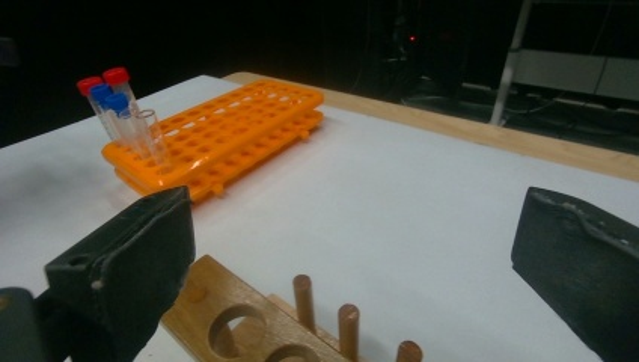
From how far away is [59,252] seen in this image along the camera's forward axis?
293 mm

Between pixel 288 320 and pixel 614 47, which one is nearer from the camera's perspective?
pixel 288 320

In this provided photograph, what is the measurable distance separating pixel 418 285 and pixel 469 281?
38 millimetres

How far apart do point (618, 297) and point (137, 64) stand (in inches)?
53.47

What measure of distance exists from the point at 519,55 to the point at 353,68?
736 mm

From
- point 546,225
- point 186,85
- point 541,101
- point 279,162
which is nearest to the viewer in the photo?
point 546,225

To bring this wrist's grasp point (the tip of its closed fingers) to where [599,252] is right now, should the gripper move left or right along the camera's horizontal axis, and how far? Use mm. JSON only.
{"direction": "right", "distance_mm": 47}

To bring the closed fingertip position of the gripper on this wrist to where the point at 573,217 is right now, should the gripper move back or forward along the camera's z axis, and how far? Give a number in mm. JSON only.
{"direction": "back", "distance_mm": 43}

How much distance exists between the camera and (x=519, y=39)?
1.389 metres

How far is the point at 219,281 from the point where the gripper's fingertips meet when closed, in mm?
78

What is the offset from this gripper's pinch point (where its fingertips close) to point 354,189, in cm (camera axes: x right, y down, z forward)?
(2.8, 0.3, 22.5)

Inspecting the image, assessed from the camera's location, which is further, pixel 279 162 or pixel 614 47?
pixel 614 47

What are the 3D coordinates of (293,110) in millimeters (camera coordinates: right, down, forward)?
(-31, -84, 395)

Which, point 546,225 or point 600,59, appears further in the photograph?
point 600,59

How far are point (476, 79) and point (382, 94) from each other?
0.668 metres

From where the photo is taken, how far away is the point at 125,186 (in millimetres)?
371

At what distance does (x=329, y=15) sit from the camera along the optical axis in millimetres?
1494

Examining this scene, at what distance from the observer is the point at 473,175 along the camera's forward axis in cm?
34.2

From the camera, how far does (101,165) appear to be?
0.414 metres

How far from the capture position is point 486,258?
25.5cm

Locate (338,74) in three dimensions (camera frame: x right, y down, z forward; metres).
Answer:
(0.098, -0.531, 1.643)

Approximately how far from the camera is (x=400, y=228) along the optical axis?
0.288 metres

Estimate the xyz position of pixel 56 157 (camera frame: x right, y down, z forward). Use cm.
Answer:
(-35.5, -3.1, 44.0)

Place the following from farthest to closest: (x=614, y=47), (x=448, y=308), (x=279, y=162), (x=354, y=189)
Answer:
(x=614, y=47)
(x=279, y=162)
(x=354, y=189)
(x=448, y=308)

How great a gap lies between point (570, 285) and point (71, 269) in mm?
97

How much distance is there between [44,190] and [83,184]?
0.139ft

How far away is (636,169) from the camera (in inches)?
14.19
